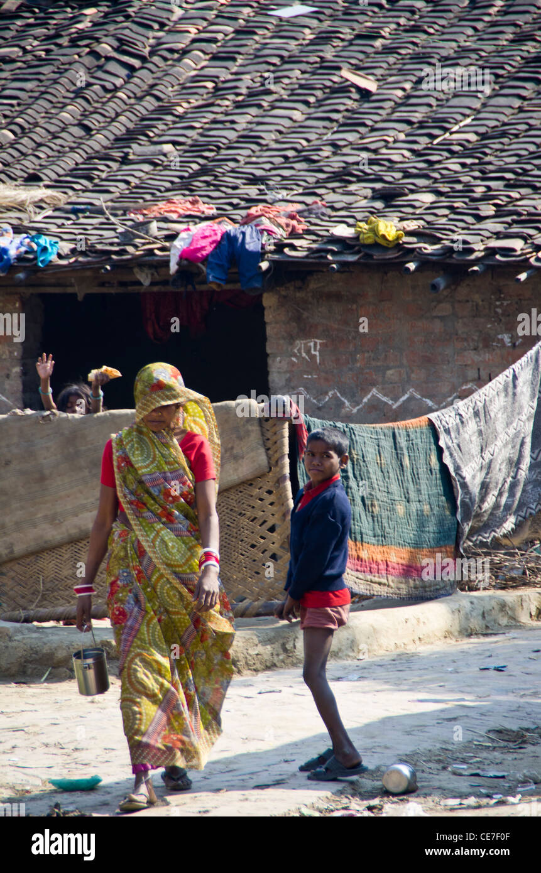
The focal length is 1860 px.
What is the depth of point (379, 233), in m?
14.023
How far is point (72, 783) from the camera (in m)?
6.695
